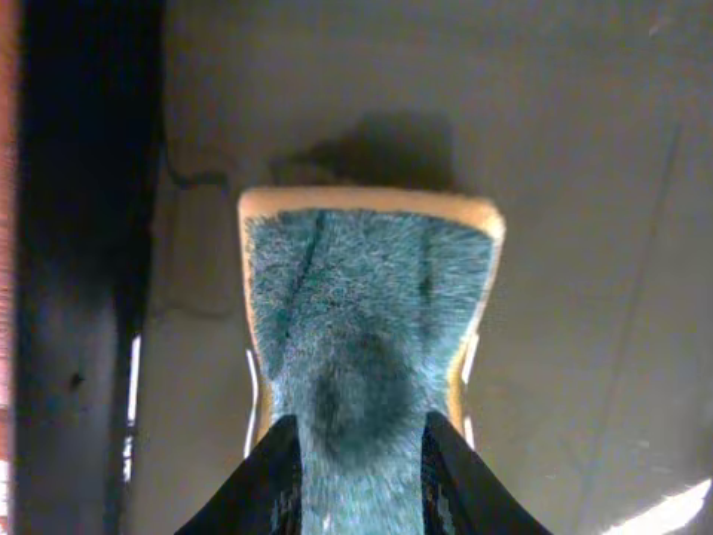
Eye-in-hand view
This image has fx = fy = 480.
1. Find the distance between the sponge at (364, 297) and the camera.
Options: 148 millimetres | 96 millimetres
96 millimetres
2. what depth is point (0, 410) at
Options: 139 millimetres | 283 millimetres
139 millimetres
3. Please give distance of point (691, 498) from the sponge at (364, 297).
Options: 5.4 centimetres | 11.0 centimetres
11.0 centimetres
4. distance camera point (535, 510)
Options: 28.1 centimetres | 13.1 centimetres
13.1 centimetres
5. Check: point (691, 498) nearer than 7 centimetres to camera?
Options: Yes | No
No
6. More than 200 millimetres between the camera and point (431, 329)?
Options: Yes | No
No
